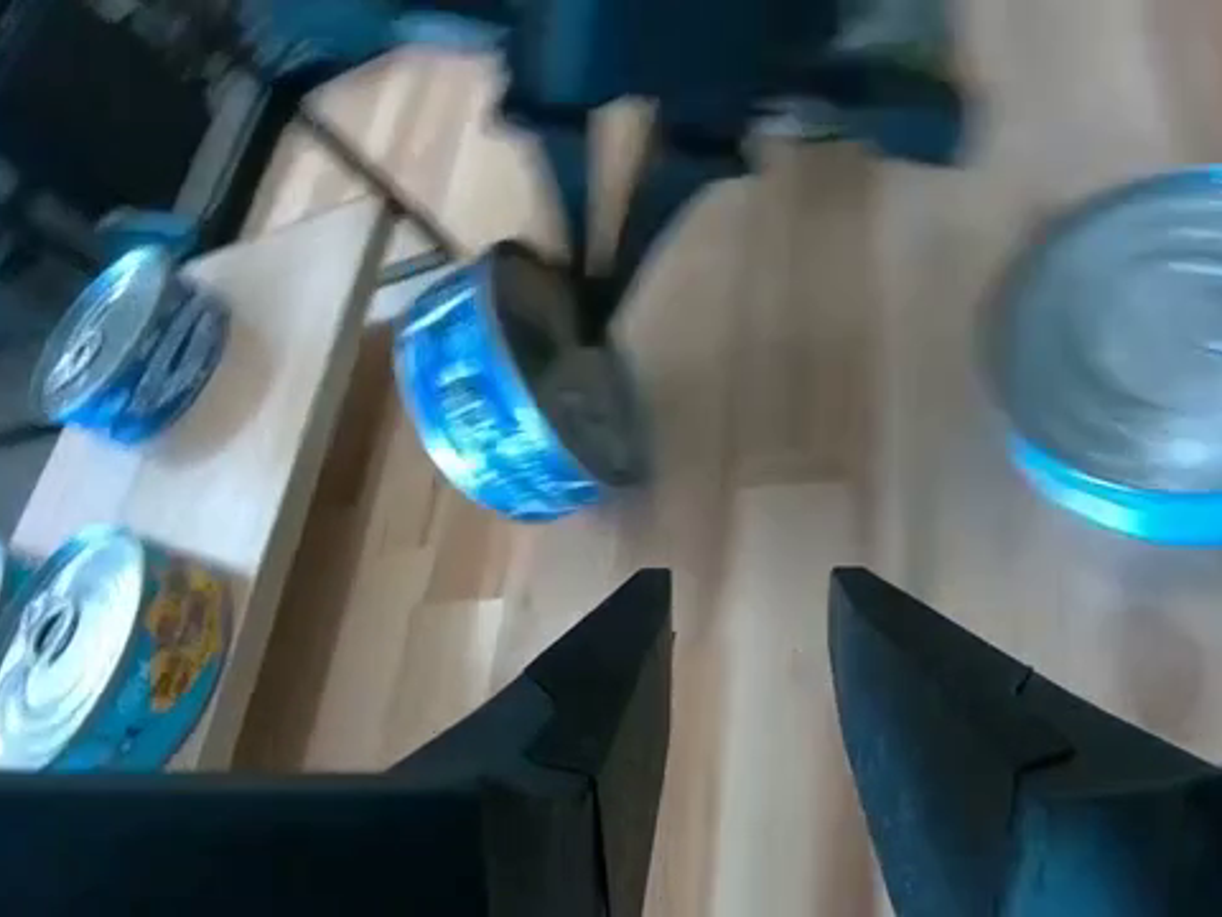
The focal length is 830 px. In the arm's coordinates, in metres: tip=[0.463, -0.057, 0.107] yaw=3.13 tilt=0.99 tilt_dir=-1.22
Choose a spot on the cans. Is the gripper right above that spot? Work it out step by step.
Cans: at (1215, 345)
Where the gripper would land: (957, 766)
Error right in the picture ≈ 0.076 m
Error up in the picture ≈ 0.074 m
Picture right, in the arm's axes = (cos(yaw), sin(yaw)) = (cos(3.13), sin(3.13)) = (-1.000, 0.012)
Picture up, in the arm's axes = (-sin(yaw), cos(yaw)) = (-0.012, -1.000)
Move = error right * picture right + error up * picture up = 0.076 * (-1.000, 0.012) + 0.074 * (-0.012, -1.000) = (-0.077, -0.073) m
New position = tip + move = (0.463, -0.057) + (-0.077, -0.073) = (0.386, -0.130) m
Distance to move = sqrt((-0.077)^2 + (-0.073)^2) = 0.106 m
Lined up (within 0.02 m)? 0.106 >= 0.02, so no
